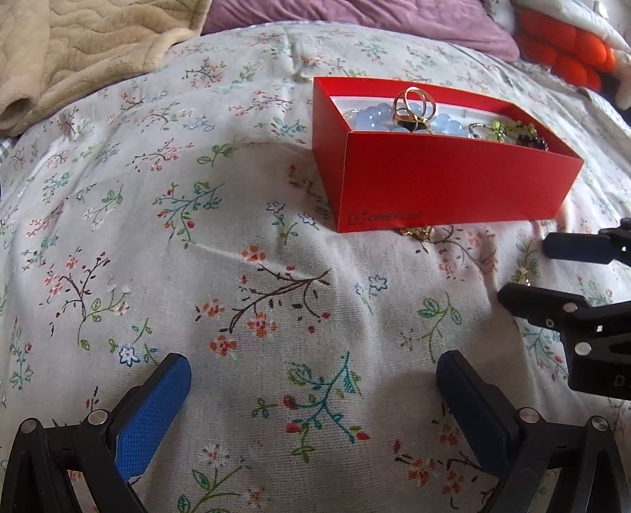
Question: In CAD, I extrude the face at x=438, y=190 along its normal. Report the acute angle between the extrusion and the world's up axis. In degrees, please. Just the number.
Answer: 86

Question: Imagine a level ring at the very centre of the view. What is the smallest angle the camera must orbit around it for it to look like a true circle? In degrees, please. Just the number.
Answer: 37

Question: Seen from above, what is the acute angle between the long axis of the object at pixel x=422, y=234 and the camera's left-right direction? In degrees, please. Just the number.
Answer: 1

